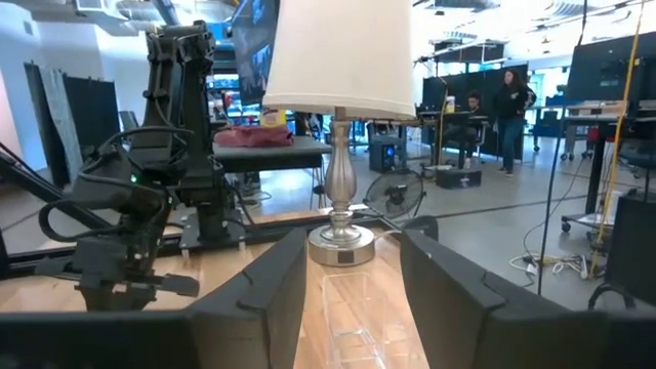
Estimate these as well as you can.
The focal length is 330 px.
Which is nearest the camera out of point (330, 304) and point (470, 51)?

point (330, 304)

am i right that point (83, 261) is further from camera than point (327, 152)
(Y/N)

N.

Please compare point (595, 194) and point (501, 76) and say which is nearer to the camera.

point (595, 194)

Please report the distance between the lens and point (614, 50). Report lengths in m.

2.17

